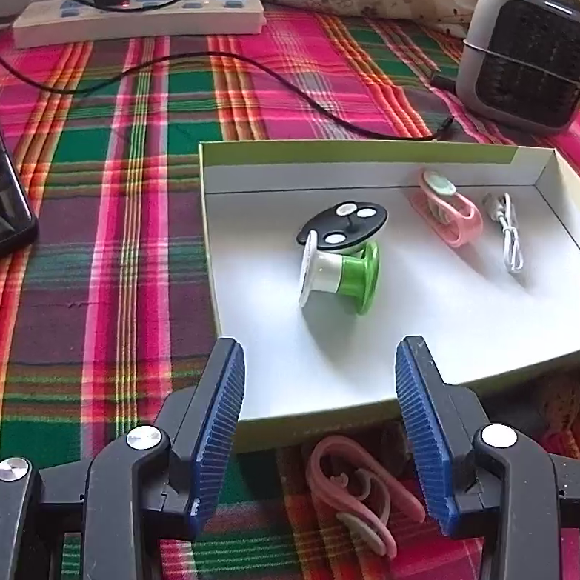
### Between the pink clip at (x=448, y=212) and the small grey fan heater, which one is actually smaller?
The pink clip.

### Is the pink clip to the right of the white power strip or to the left of it, in the image?
Right.

### Moving the small grey fan heater toward the white power strip: is that a move to the left or to the right in this view?
Left.

### Down or up in the picture: which way must the small grey fan heater go to end up at the pink clip?
Down.

### With respect to the camera, is the pink clip moved farther or closer when it's brought to the white power strip?
Farther.

### Given the white power strip, is the pink clip down or up from it in the picture?
Down.

